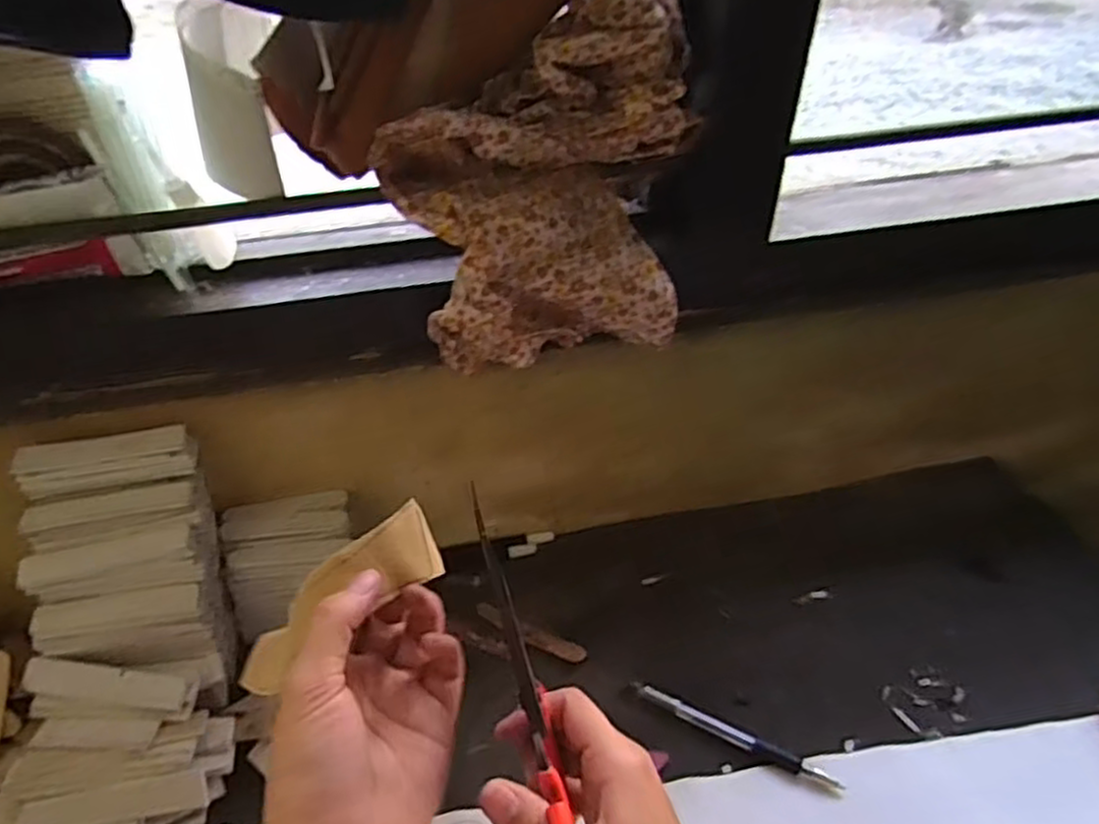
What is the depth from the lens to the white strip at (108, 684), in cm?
47.7
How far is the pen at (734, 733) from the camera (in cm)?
47.9
